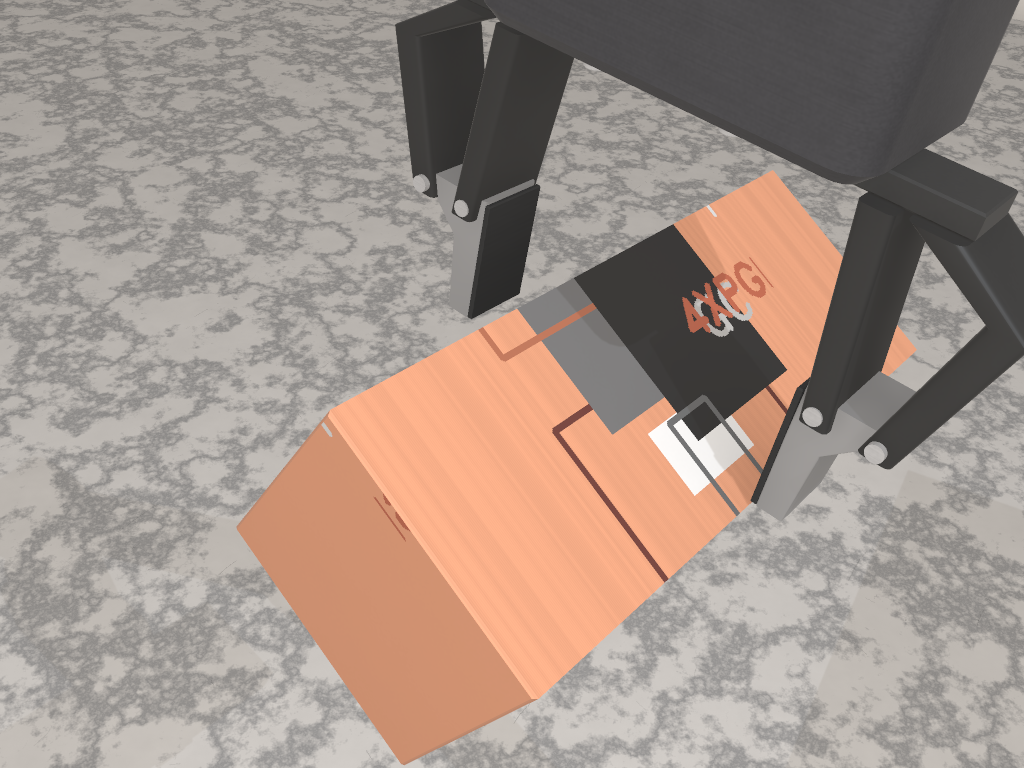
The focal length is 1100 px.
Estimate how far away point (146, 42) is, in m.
2.64
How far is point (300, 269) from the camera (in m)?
1.84
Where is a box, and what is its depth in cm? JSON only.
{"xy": [548, 468], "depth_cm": 23.9}
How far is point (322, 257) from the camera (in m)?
1.87
